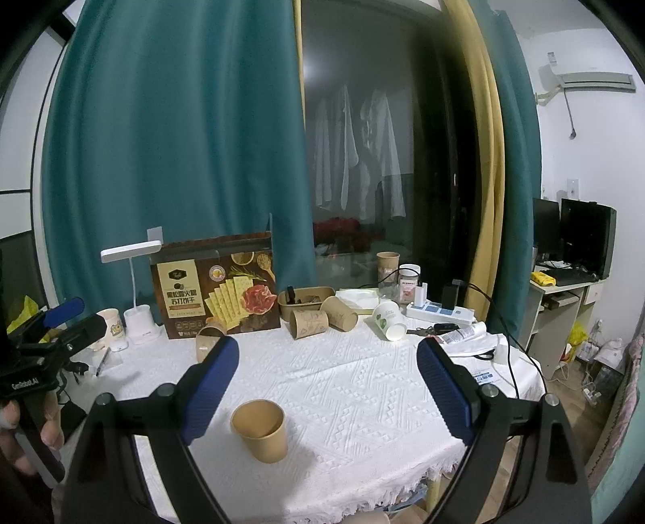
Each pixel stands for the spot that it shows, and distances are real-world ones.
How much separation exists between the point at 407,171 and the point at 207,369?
1.439 meters

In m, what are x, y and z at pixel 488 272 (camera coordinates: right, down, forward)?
(0.710, 0.014, 0.917)

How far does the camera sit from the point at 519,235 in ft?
2.602

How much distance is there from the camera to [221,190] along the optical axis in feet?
2.106

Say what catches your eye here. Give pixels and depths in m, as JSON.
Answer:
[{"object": "upright cup", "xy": [260, 429], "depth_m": 0.297}]

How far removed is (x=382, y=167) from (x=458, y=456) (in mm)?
1253

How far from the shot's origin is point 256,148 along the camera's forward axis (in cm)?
60.3

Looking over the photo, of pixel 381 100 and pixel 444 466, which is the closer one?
pixel 444 466

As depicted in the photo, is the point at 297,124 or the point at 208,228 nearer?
the point at 297,124

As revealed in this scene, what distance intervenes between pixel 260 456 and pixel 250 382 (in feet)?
0.648

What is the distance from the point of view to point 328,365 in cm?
49.3

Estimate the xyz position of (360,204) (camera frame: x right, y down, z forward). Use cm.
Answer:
(17.5, -32.8, 120.5)

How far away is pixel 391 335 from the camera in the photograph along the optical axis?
552 millimetres

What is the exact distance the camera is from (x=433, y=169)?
1.114 metres

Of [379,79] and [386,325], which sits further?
[379,79]

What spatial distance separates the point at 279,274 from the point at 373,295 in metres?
0.285

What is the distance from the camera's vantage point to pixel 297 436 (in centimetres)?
31.5

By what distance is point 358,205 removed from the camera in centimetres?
119.4
